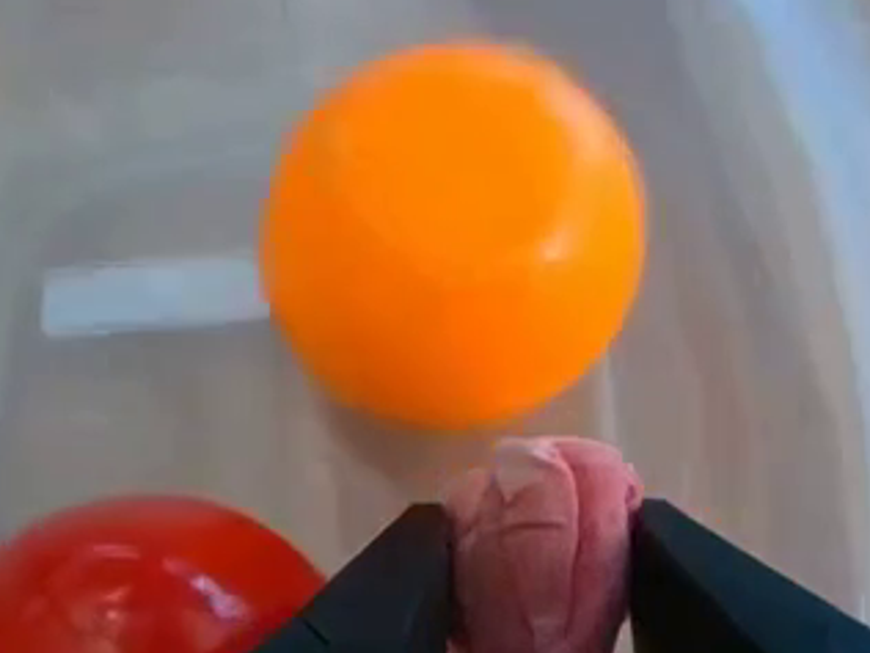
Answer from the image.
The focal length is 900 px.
Q: how wide would u say the orange ball at (x=455, y=235) is
In centimetres, please. No need to be exact.
A: 5
Q: What's the z-distance of the orange ball at (x=455, y=235) from the camera, in centimetres? No need to be exact.
A: 11
Q: distance the red tomato at (x=111, y=607) and the orange ball at (x=455, y=235)
In centimetres, please. No need to be exact.
A: 6
